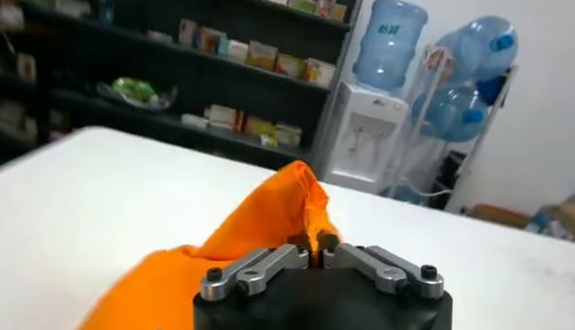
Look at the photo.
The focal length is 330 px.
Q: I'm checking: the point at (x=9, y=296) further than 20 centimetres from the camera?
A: yes
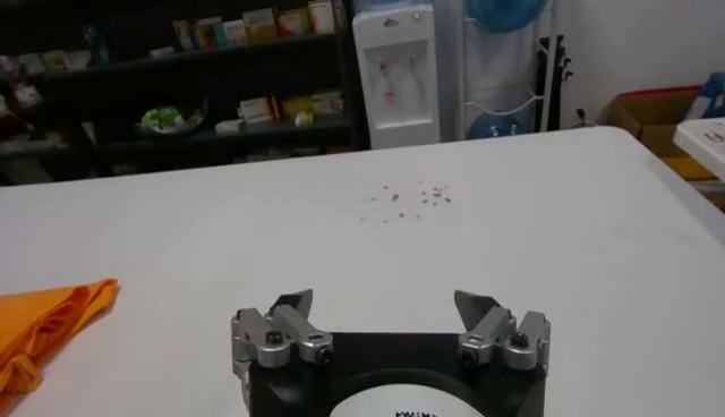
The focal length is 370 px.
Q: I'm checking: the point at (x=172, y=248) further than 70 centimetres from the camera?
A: no
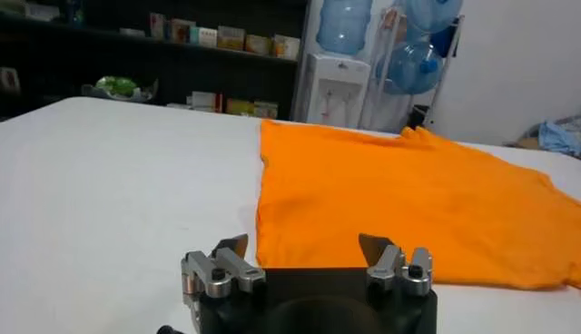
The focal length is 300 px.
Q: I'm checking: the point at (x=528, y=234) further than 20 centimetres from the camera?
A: yes
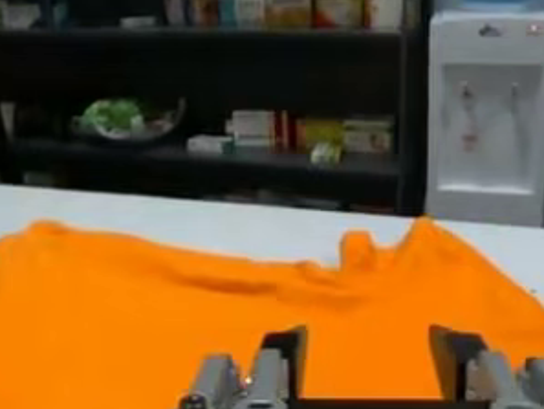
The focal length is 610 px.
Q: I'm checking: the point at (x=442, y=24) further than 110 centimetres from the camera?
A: yes
